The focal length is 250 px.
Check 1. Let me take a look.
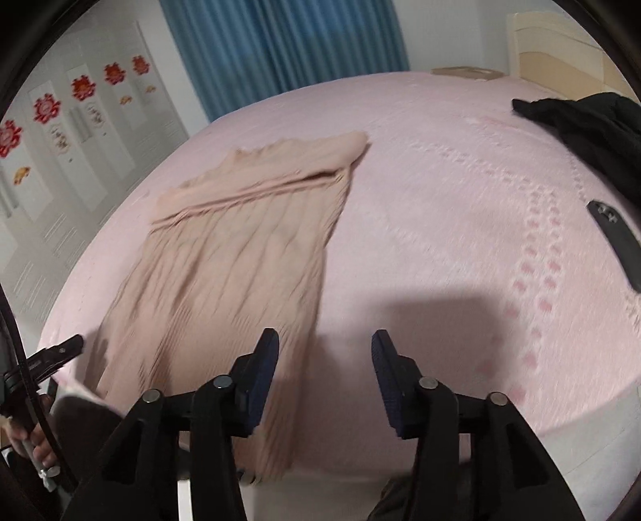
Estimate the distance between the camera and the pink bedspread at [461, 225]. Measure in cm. 20.1cm
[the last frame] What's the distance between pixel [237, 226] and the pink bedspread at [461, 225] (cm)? 24.3cm
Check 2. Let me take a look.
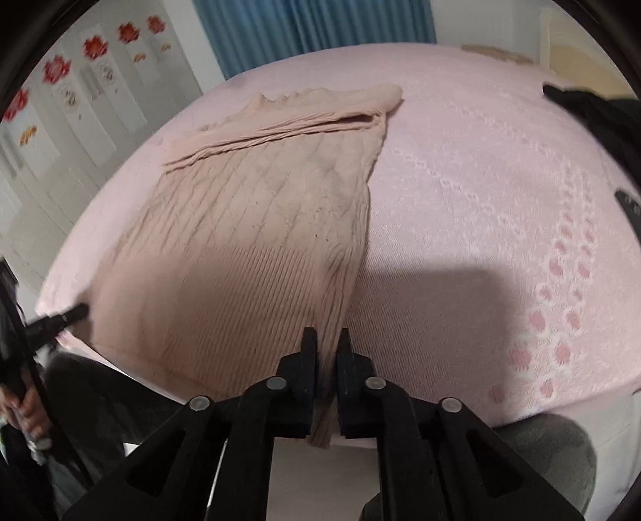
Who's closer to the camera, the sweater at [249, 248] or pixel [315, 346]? pixel [315, 346]
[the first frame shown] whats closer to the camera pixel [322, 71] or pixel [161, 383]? pixel [161, 383]
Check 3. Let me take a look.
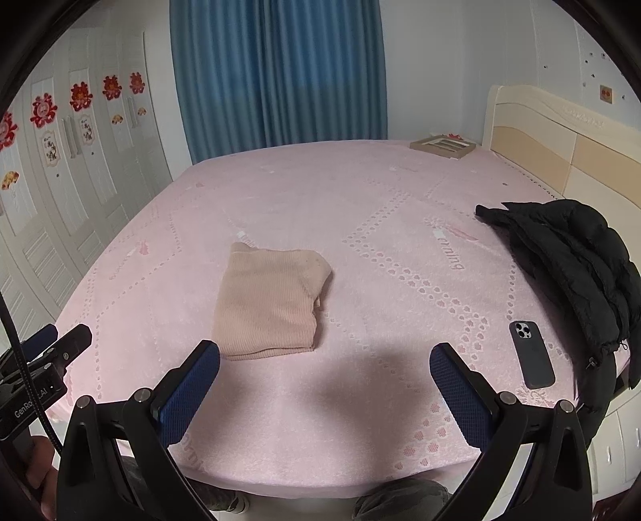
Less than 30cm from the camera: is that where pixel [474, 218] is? nope
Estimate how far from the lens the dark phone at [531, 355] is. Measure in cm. 31.4cm
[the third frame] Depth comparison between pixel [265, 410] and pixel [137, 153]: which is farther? pixel [137, 153]
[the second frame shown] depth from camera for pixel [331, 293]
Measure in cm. 14.1cm
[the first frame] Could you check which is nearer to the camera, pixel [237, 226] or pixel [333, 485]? pixel [333, 485]
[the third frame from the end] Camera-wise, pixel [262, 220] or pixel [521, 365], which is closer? pixel [521, 365]
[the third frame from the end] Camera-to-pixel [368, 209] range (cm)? 24.7cm
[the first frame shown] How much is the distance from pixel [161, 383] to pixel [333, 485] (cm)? 16.1cm
